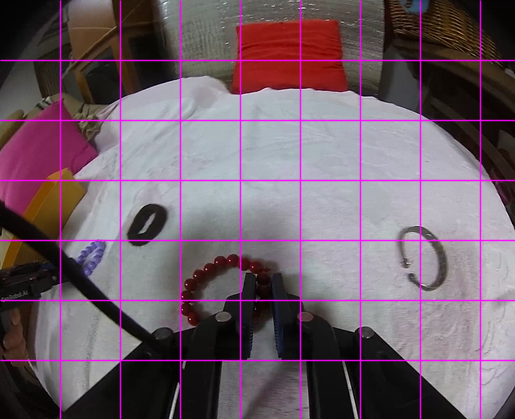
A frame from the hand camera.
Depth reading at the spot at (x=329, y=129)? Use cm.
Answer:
25.6 cm
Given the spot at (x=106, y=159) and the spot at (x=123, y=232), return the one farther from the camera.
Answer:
the spot at (x=106, y=159)
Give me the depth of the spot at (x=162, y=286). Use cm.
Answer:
13.9 cm
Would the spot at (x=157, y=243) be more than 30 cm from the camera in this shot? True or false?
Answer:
false
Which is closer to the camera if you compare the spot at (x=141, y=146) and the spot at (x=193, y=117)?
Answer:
the spot at (x=141, y=146)
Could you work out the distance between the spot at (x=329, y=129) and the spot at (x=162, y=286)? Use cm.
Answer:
28.7 cm
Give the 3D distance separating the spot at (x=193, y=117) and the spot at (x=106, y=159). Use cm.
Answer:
21.6 cm
